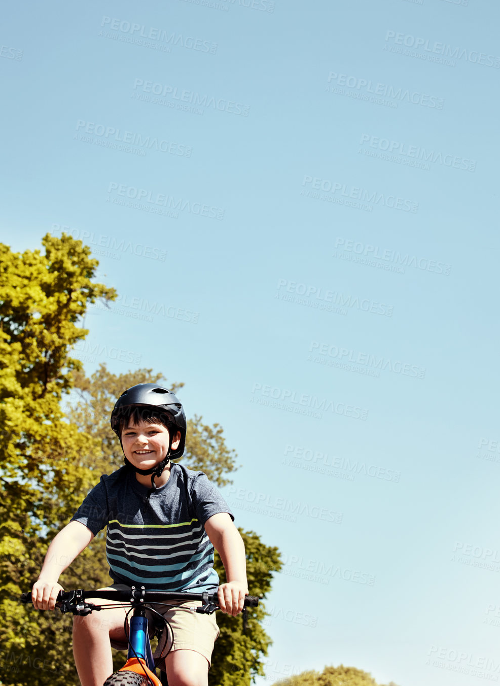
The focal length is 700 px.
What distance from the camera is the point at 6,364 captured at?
17056 millimetres

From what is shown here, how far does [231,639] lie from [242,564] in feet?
71.5

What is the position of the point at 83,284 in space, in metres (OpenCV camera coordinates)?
(-4.85, -1.69, 20.33)

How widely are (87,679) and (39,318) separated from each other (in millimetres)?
16236

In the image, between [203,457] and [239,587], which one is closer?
[239,587]

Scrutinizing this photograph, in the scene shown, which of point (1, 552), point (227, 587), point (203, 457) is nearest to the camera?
point (227, 587)

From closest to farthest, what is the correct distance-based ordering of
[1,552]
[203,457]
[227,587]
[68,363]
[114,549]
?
1. [227,587]
2. [114,549]
3. [1,552]
4. [68,363]
5. [203,457]

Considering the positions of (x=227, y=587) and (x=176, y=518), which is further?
(x=176, y=518)

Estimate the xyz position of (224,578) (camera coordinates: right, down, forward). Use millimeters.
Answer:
(-796, 7223, 21771)

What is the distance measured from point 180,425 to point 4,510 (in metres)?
15.9

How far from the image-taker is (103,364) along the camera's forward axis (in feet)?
93.2

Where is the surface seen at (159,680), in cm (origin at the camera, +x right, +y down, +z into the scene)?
(-45, 167, 352)

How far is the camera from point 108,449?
85.5 ft

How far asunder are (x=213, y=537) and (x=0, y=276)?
16318mm

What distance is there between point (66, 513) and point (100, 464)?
3.60 meters

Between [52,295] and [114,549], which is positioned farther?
[52,295]

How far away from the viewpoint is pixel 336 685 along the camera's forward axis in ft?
120

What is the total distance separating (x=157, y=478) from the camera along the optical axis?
4.03m

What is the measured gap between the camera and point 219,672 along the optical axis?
914 inches

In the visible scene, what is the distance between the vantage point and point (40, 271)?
769 inches

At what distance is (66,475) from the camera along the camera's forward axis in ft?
61.4

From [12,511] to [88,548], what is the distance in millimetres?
5358

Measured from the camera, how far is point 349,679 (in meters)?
36.9
